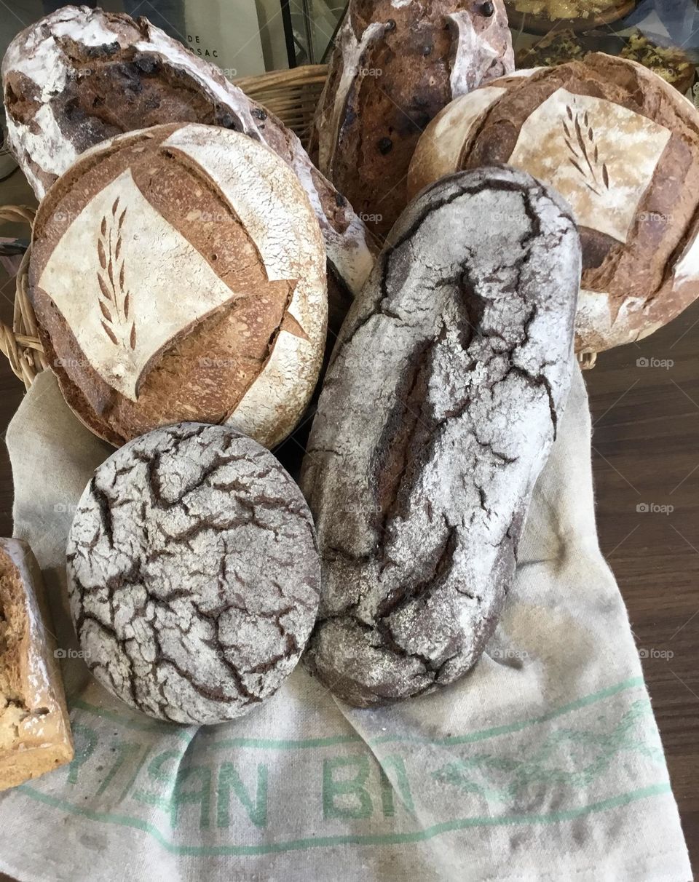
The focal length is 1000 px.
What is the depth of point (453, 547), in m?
0.635
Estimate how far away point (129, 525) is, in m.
0.646
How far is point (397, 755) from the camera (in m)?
0.625
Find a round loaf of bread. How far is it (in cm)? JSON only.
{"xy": [180, 285], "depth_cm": 65.8}
